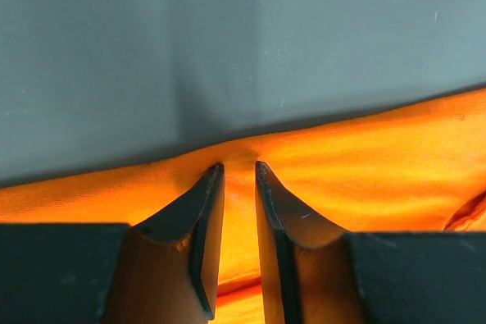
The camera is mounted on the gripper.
Q1. Distance between end-effector fingertips and the orange cloth located at x=411, y=168?
Options: 0.113 meters | 0.163 meters
A1. 0.113 meters

